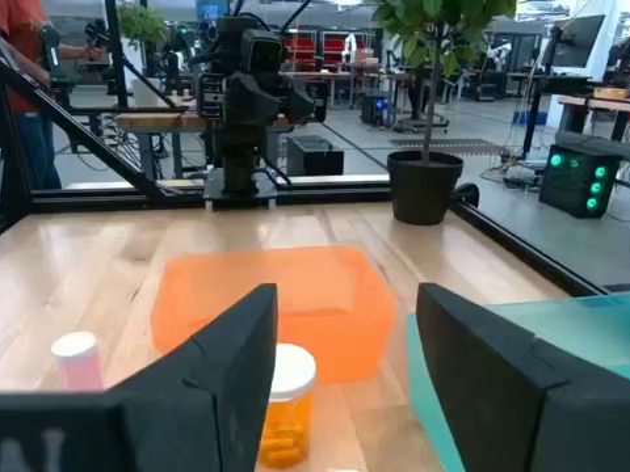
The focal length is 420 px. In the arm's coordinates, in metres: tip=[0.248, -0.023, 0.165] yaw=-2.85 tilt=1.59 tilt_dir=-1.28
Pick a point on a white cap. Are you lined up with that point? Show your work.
White cap: pixel (294, 373)
Spot straight below the gripper: below the image
Error right in the image ≈ -0.022 m
Error up in the image ≈ 0.116 m
Image right, in the arm's axes = (cos(yaw), sin(yaw)) = (cos(-2.85), sin(-2.85)) = (-0.958, -0.287)
Image up, in the arm's axes = (-sin(yaw), cos(yaw)) = (0.287, -0.958)
Move = error right × image right + error up × image up = -0.022 × (-0.958, -0.287) + 0.116 × (0.287, -0.958) = (0.054, -0.105) m
Target = tip + move = (0.248, -0.023) + (0.054, -0.105) = (0.302, -0.128) m
Length of the move = √(0.054² + (-0.105)²) = 0.118 m
Lined up (within 0.02 m)? 0.118 ≥ 0.02, so no
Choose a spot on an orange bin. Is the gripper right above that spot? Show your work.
Orange bin: pixel (335, 296)
Spot straight below the gripper: below the image
Error right in the image ≈ 0.012 m
Error up in the image ≈ 0.301 m
Image right, in the arm's axes = (cos(yaw), sin(yaw)) = (cos(-2.85), sin(-2.85)) = (-0.958, -0.287)
Image up, in the arm's axes = (-sin(yaw), cos(yaw)) = (0.287, -0.958)
Move = error right × image right + error up × image up = 0.012 × (-0.958, -0.287) + 0.301 × (0.287, -0.958) = (0.075, -0.292) m
Target = tip + move = (0.248, -0.023) + (0.075, -0.292) = (0.323, -0.315) m
Length of the move = √(0.075² + (-0.292)²) = 0.301 m
Lined up (within 0.02 m)? 0.301 ≥ 0.02, so no
